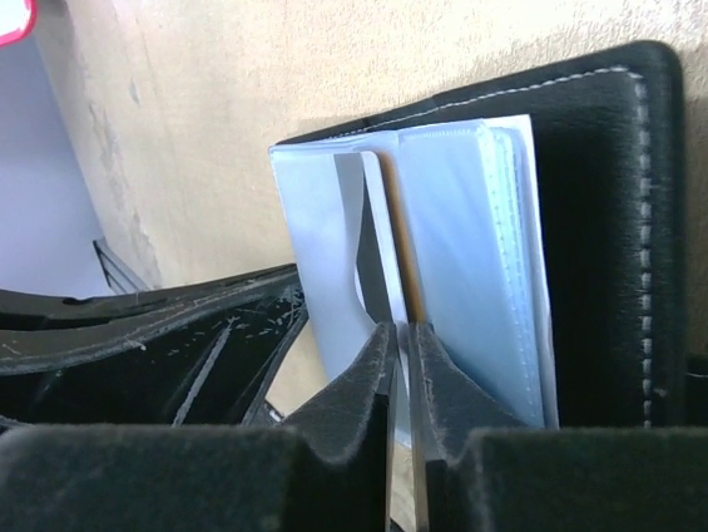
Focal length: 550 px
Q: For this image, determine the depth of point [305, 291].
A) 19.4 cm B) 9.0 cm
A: A
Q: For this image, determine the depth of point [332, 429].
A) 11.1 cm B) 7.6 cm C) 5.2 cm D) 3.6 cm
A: B
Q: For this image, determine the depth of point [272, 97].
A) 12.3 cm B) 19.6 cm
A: B
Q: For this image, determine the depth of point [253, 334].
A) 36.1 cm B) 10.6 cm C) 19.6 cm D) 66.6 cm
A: C
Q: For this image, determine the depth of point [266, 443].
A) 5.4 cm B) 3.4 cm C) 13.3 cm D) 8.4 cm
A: B
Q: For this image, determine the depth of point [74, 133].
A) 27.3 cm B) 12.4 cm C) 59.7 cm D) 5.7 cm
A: C
